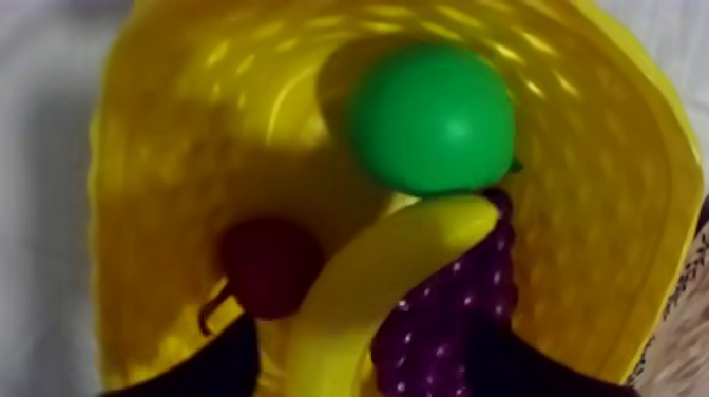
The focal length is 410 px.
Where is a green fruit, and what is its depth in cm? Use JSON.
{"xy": [429, 109], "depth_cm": 14.1}
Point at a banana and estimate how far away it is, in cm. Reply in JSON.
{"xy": [407, 246], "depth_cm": 14.2}
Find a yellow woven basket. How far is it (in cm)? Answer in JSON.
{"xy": [217, 153], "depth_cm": 16.9}
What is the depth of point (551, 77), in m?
0.140
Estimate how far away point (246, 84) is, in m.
0.162
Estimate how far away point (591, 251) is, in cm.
15.1
